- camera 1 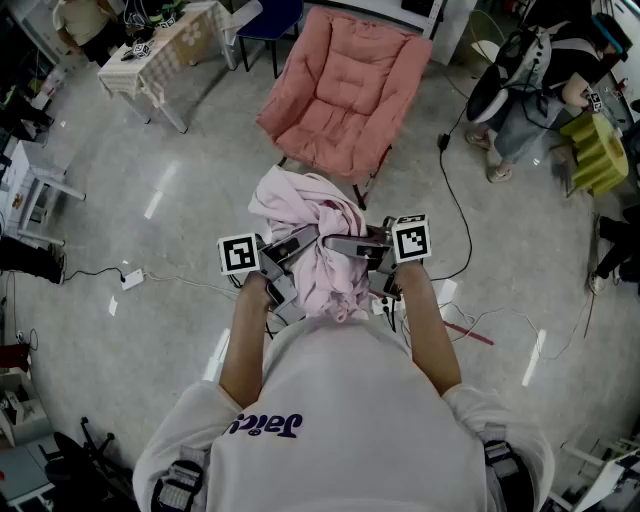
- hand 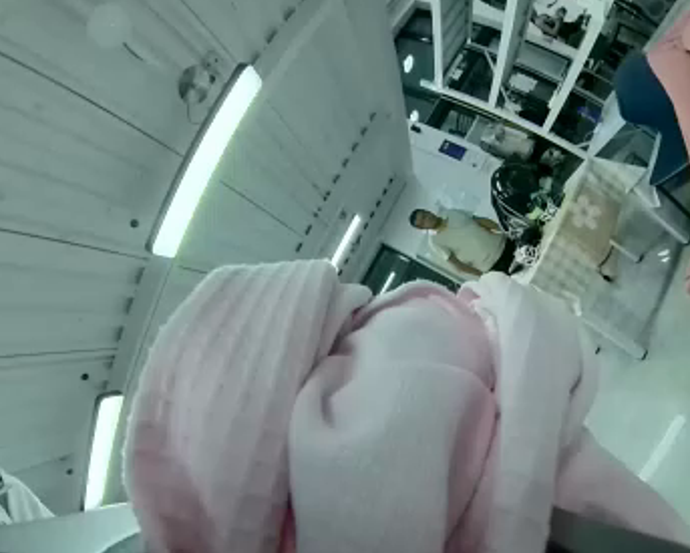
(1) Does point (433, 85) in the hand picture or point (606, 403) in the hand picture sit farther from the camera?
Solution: Point (433, 85) in the hand picture.
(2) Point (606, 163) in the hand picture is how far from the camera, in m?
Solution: Approx. 1.30 m.
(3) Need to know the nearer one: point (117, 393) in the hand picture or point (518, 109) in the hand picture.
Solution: Point (117, 393) in the hand picture.
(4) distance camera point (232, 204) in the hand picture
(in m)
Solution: Approx. 2.44 m.
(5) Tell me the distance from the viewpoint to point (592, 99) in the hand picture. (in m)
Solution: Approx. 1.86 m.
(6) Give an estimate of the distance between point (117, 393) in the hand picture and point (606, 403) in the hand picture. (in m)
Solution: Approx. 3.08 m.
